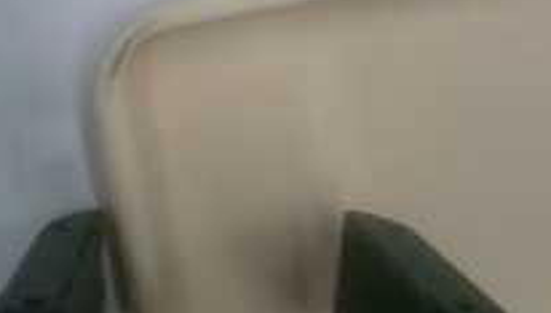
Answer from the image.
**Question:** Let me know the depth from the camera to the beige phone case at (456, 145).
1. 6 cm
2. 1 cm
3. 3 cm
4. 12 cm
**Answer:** 4

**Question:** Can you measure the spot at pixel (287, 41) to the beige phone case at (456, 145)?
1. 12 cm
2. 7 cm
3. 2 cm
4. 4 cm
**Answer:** 4

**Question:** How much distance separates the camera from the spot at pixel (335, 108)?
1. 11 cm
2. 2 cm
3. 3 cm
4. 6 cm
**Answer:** 1

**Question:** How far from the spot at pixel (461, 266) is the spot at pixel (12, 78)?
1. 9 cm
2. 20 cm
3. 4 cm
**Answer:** 1

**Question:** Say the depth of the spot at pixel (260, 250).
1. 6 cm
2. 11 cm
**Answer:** 2

